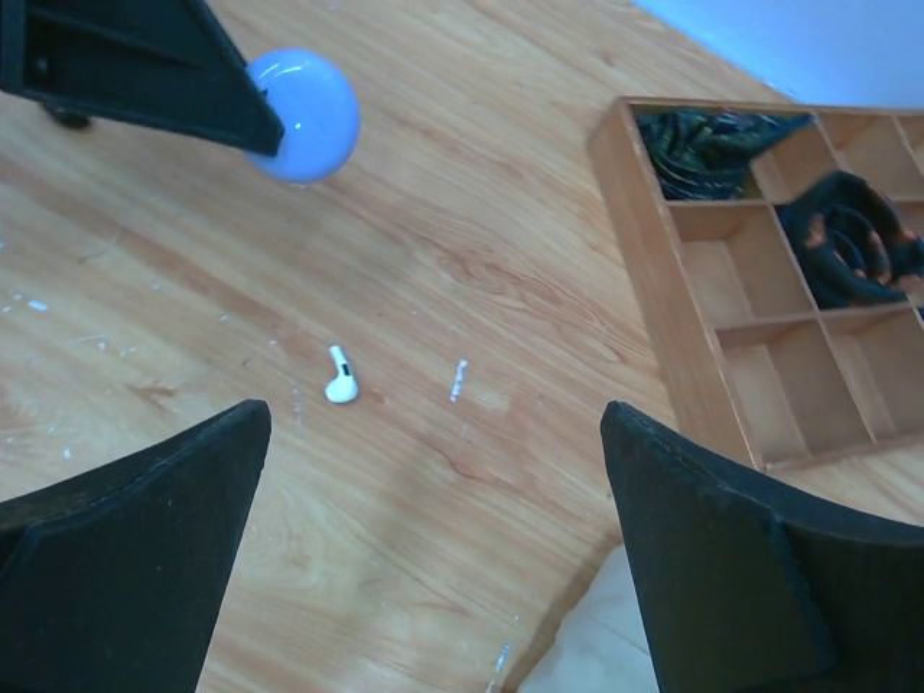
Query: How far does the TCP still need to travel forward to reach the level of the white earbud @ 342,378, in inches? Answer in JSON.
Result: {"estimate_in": 3.7}
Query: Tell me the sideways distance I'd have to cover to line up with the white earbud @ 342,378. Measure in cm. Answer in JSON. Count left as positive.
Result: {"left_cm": 5.3}
